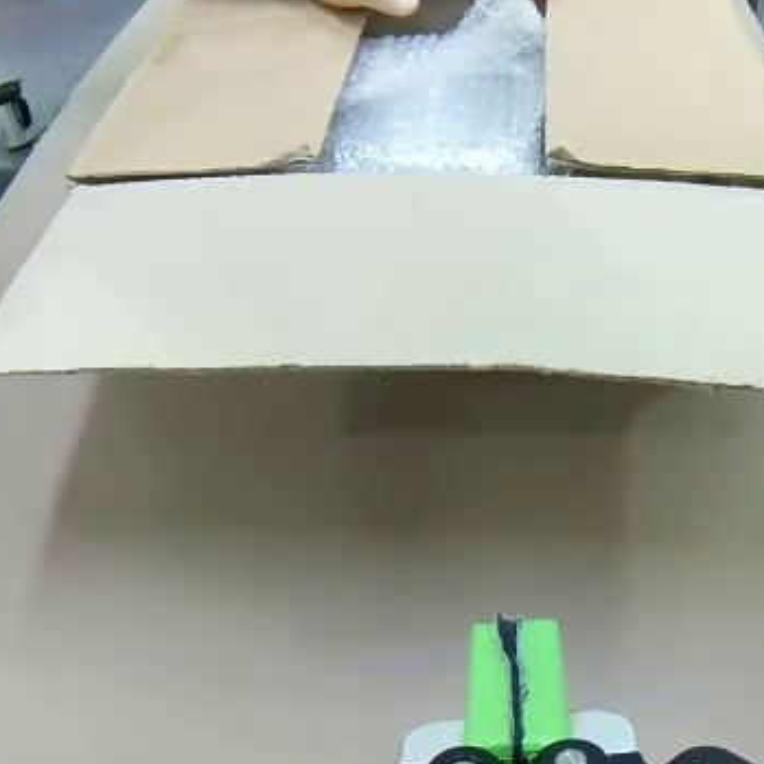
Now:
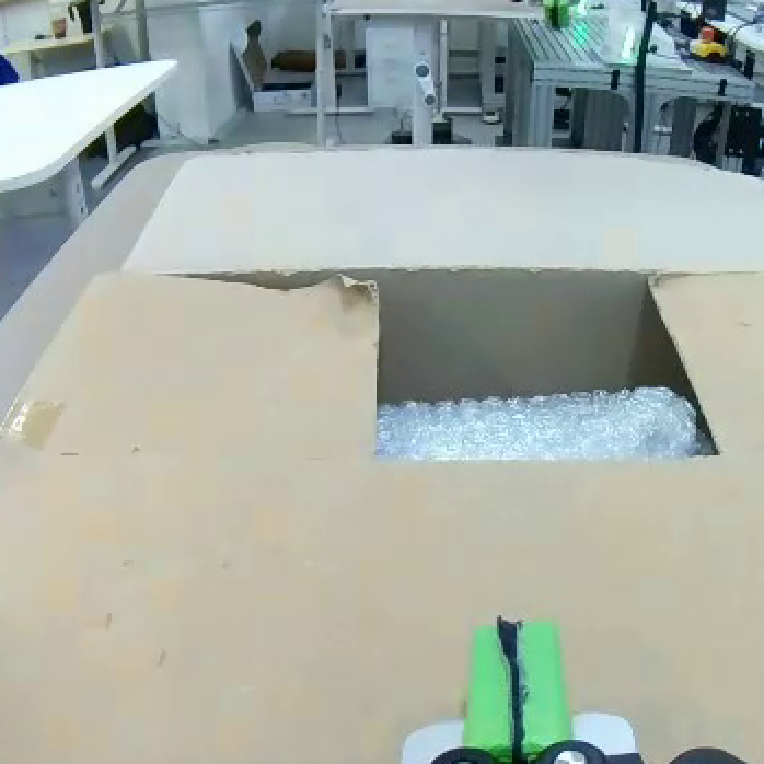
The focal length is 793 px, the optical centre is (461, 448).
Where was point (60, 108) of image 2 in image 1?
out of view
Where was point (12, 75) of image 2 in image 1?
out of view
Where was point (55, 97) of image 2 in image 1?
out of view
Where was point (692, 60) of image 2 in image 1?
out of view
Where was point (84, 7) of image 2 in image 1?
out of view
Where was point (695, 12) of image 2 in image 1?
out of view
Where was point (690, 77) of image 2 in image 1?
out of view
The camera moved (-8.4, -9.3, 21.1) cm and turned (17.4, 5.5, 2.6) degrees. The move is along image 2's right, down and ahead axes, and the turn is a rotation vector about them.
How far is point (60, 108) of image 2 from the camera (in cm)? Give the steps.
Match in image 1: out of view, so can't triangulate
Depth by eye ≈ 99.2 cm
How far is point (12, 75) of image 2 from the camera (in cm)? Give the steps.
Match in image 1: out of view, so can't triangulate
Depth by eye ≈ 275.1 cm
